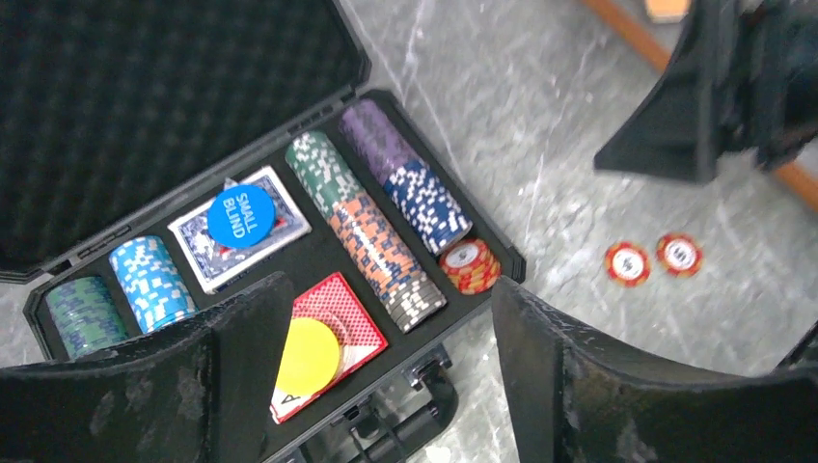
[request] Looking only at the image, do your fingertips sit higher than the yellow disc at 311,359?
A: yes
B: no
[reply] A
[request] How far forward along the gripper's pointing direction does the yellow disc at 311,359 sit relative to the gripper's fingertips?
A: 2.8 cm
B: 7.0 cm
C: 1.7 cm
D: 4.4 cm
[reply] A
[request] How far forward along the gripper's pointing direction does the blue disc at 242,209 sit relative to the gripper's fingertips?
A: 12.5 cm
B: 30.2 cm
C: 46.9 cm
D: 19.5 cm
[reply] A
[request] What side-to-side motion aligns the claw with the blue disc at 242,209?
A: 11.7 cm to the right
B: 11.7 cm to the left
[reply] B
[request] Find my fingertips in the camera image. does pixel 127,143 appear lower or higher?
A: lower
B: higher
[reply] B
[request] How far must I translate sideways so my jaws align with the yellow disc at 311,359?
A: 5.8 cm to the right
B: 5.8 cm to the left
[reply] B
